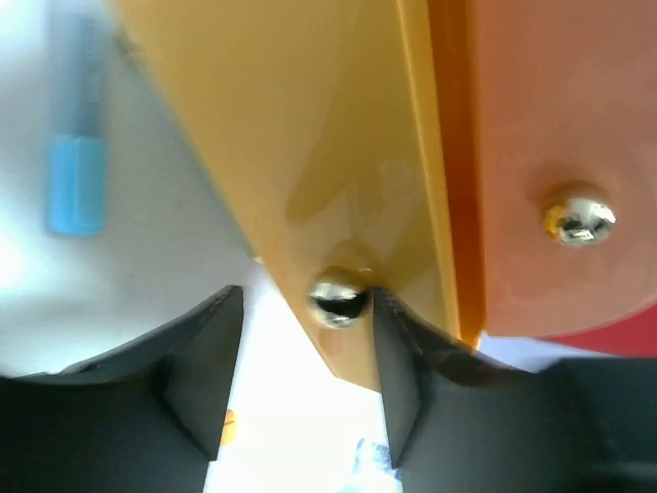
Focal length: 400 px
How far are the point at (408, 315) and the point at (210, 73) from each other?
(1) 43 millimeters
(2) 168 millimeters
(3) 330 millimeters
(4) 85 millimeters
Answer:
(4)
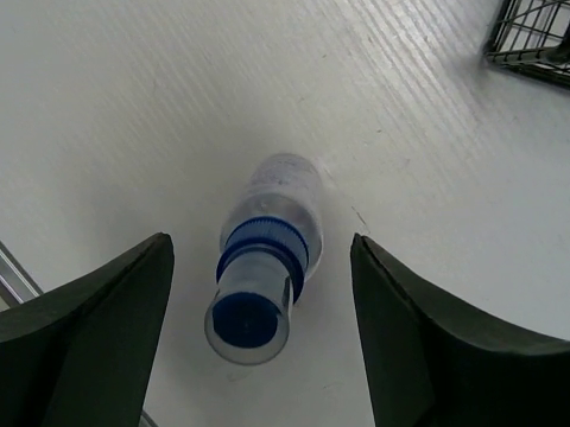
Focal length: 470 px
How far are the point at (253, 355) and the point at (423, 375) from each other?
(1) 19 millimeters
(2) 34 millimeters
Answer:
(2)
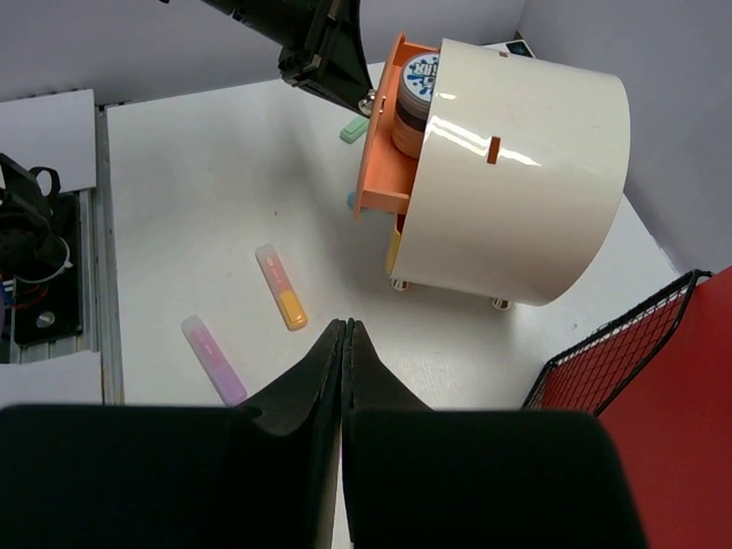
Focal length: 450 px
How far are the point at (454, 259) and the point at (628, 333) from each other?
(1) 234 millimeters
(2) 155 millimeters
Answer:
(2)
